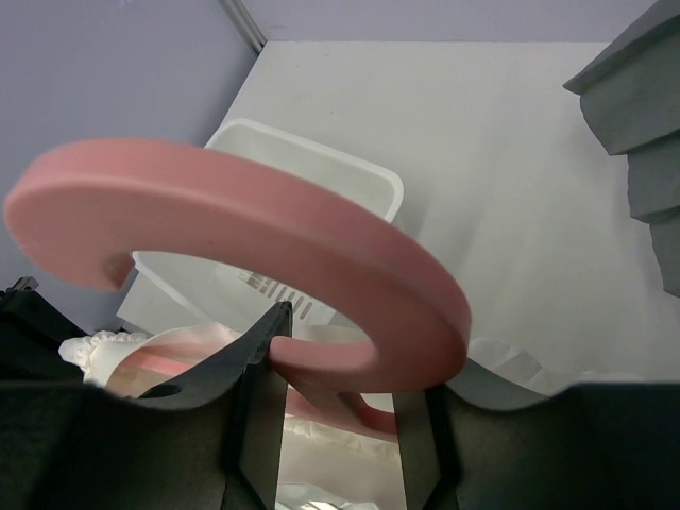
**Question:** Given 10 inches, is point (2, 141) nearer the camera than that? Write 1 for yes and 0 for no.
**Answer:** 0

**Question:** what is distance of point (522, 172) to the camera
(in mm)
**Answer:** 630

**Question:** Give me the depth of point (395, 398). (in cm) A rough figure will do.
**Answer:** 12

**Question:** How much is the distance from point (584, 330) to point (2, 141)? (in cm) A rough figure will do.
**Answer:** 85

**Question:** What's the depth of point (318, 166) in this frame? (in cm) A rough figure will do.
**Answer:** 59

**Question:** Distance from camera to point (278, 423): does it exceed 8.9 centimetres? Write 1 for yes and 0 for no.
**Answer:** 1

